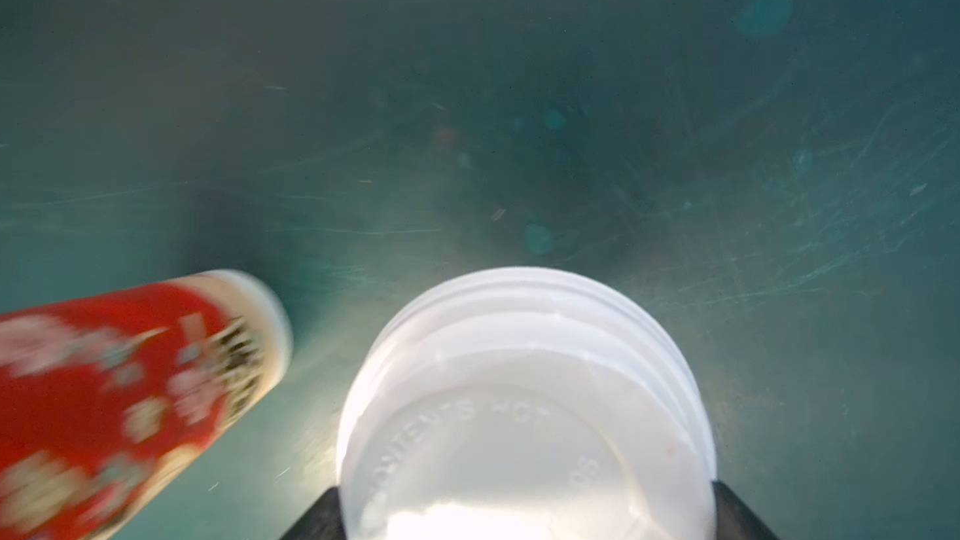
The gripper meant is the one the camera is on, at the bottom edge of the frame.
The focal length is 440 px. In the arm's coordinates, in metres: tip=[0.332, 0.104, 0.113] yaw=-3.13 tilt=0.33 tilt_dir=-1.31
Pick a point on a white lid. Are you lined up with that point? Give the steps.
White lid: at (525, 450)
Spot straight below the gripper: (516, 519)
Gap right in the image: about 0.002 m
Gap up in the image: about 0.021 m
Image right, in the arm's axes = (cos(yaw), sin(yaw)) = (cos(-3.13), sin(-3.13)) = (-1.000, -0.012)
Image up, in the arm's axes = (-sin(yaw), cos(yaw)) = (0.012, -1.000)
Move = gap right * image right + gap up * image up = 0.002 * (-1.000, -0.012) + 0.021 * (0.012, -1.000) = (-0.002, -0.021) m
Goal = tip + move = (0.332, 0.104) + (-0.002, -0.021) = (0.330, 0.083) m
Distance to move = sqrt((-0.002)^2 + (-0.021)^2) = 0.021 m
Lined up (within 0.02 m)? 0.021 >= 0.02, so no
